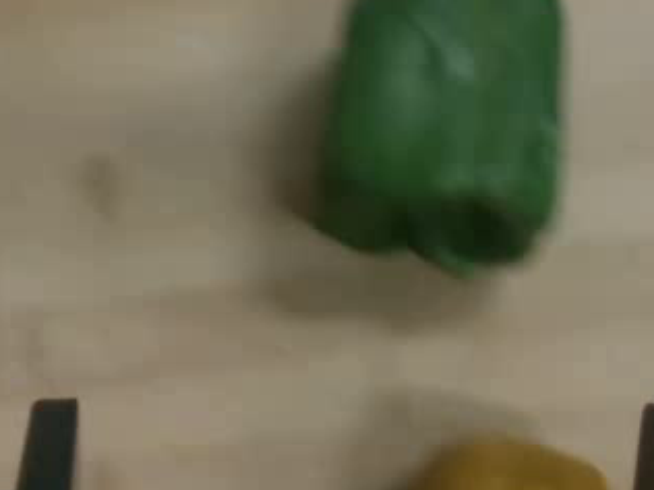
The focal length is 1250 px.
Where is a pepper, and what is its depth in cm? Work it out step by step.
Position in the image: (443, 110)
Endpoints: (330, 104), (556, 129)
Span in the image = sqrt((556 - 330)^2 + (129 - 104)^2) = 227 px
Real span ≈ 6.0 cm
Distance = focal length * real span / span in the image = 1250 * 6.0 / 227 = 33.0 cm
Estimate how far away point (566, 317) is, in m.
0.371
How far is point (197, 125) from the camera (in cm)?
39.6
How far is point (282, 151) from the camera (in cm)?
39.1
